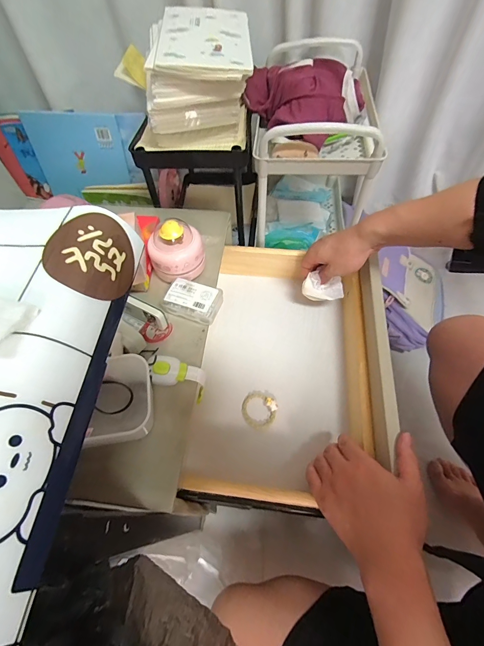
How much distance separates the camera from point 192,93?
1.579 feet

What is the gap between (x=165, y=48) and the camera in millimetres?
465

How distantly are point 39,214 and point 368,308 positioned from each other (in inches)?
18.74

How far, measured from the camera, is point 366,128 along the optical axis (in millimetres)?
479

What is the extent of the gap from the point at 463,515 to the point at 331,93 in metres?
0.88

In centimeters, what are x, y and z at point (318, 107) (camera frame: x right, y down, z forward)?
(12.8, -36.0, 54.1)

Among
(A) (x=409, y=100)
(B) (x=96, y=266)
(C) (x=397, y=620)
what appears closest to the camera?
(B) (x=96, y=266)

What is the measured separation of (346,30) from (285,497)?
94.6 centimetres

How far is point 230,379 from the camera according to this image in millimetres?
550

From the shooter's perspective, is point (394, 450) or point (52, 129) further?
point (52, 129)

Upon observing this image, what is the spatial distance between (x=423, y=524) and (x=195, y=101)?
2.031 feet

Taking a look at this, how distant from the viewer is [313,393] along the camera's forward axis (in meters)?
0.53

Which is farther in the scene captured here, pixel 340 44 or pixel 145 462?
pixel 340 44

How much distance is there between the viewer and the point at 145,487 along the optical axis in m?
0.35

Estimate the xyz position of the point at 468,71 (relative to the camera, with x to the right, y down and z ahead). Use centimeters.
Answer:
(52.0, -57.7, 75.5)

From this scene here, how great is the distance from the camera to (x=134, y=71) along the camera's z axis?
62.4cm

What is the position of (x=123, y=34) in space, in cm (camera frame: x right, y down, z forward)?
(-26.8, -65.1, 72.5)

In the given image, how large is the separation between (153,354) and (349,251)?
0.32 meters

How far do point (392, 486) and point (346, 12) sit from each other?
0.92 metres

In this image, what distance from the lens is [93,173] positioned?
0.77 metres

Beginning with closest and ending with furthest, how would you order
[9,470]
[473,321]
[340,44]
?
[9,470]
[473,321]
[340,44]

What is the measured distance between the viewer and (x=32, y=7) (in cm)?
65.1

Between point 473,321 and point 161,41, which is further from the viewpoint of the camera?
point 473,321
